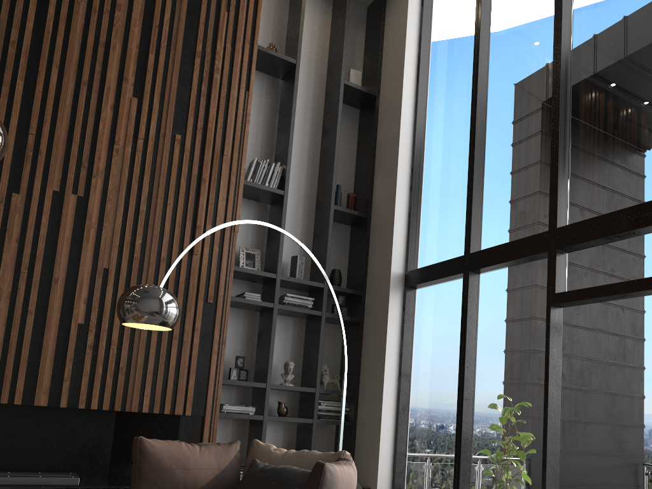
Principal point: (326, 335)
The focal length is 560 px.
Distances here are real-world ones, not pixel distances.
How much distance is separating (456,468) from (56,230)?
3591mm

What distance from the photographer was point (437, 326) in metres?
5.04

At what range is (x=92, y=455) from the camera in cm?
461

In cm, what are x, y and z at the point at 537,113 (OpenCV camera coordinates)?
(164, -173, 433)

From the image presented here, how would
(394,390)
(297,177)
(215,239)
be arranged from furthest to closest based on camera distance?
(297,177) > (394,390) > (215,239)

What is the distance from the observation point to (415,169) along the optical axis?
218 inches

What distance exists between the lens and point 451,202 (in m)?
5.09

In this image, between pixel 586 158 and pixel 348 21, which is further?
pixel 348 21

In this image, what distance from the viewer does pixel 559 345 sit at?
3855 millimetres

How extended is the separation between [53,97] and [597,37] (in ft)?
13.1

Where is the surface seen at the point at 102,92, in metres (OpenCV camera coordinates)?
(-1.78, -1.94, 4.44)

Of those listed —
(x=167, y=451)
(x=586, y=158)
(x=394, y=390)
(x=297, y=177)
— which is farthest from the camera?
(x=297, y=177)

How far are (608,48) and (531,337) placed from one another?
205 centimetres

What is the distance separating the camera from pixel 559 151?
156 inches

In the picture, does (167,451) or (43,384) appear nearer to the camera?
(167,451)

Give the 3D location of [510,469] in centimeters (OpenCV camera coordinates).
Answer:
(135, 99, 410)

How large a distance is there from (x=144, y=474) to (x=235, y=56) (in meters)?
3.72

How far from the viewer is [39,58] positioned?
4235 millimetres

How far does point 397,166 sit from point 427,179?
32 cm

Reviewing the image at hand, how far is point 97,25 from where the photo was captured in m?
4.46

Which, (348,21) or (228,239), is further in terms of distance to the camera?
(348,21)

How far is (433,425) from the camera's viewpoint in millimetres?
4901

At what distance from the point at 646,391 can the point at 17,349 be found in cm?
2105
